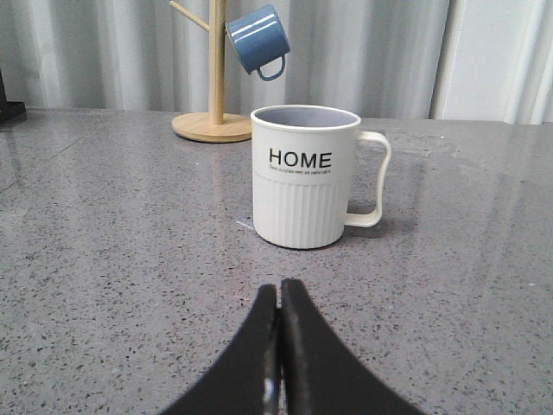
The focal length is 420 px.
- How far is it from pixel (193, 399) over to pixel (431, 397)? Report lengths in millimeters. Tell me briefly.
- My estimate is 182 millimeters.
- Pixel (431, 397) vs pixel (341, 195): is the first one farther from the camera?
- No.
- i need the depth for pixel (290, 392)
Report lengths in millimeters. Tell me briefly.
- I'd estimate 87 millimeters.
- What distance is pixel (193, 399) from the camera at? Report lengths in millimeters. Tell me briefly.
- Its depth is about 65 millimeters.
